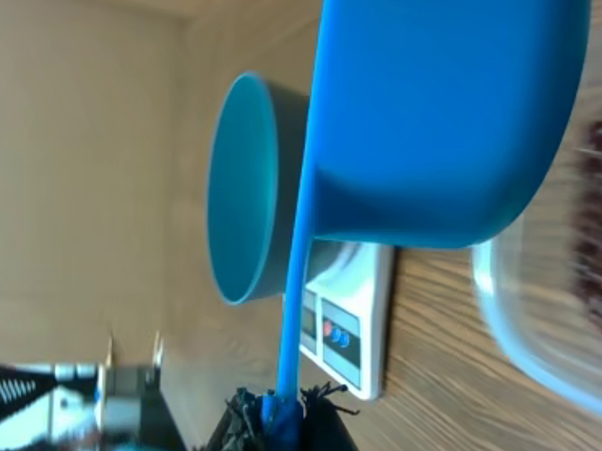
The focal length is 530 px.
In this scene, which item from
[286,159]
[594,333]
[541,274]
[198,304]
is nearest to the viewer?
[594,333]

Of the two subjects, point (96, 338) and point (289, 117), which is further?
point (96, 338)

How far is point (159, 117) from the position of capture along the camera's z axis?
114.3 cm

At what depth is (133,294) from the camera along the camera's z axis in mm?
1171

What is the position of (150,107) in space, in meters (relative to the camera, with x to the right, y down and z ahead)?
(-0.325, -0.253, 1.133)

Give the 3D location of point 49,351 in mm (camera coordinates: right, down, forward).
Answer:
(-538, 269, 1117)

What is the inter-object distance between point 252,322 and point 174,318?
47.1 centimetres

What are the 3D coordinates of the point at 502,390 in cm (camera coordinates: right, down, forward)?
(10.7, 8.7, 27.8)

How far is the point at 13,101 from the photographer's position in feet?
3.34

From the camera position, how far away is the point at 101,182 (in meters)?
1.11

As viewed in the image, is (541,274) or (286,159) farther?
(286,159)

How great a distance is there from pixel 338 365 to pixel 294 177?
17.2 centimetres

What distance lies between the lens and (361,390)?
0.38 meters

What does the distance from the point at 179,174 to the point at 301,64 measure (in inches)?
24.69

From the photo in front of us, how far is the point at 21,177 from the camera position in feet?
3.44

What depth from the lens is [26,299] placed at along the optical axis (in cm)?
108.6

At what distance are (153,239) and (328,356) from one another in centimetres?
82.9

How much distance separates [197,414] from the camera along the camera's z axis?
86.7 cm

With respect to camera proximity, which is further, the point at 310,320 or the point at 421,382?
the point at 310,320

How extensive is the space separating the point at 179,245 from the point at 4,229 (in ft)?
1.15

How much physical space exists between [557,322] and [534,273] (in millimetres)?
27

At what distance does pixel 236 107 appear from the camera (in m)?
0.43

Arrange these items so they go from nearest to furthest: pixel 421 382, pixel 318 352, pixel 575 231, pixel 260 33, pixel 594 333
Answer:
pixel 575 231 → pixel 594 333 → pixel 421 382 → pixel 318 352 → pixel 260 33
